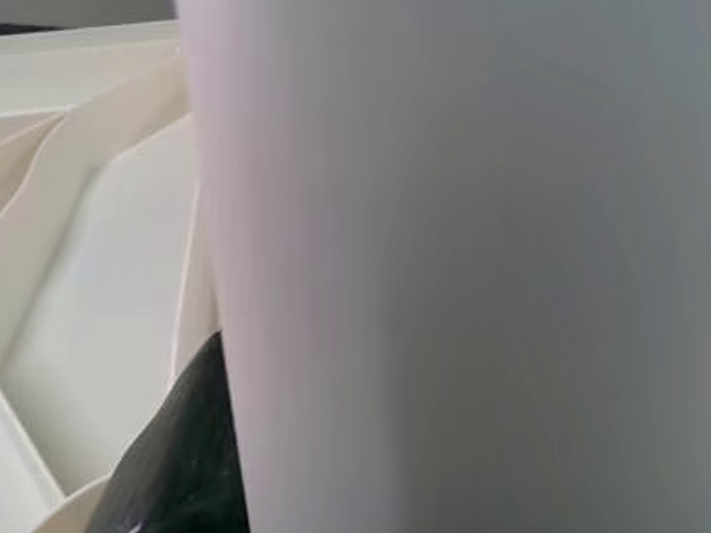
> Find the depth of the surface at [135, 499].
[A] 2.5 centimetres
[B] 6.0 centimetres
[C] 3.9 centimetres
B
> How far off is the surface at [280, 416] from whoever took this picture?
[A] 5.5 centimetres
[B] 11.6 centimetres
A
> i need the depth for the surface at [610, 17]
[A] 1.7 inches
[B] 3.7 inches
A
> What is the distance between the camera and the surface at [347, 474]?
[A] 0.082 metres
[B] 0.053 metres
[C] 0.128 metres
B
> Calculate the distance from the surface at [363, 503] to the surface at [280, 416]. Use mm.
9 millimetres
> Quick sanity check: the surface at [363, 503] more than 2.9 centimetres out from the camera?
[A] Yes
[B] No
A
